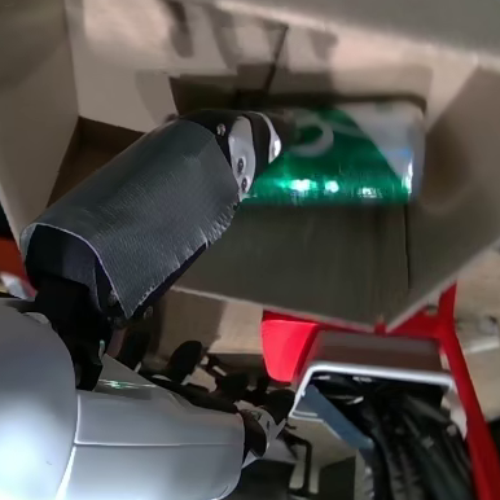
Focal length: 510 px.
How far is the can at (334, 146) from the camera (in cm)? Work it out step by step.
Real size ≈ 4.9 cm
Edges: (334, 106), (334, 204)
Size in the image = 204 - 106 = 98 px
Distance = focal length · real size / size in the image = 510 · 4.9 / 98 = 25.5 cm
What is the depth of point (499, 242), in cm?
19.8
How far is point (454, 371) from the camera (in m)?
0.992
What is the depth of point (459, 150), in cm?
23.8
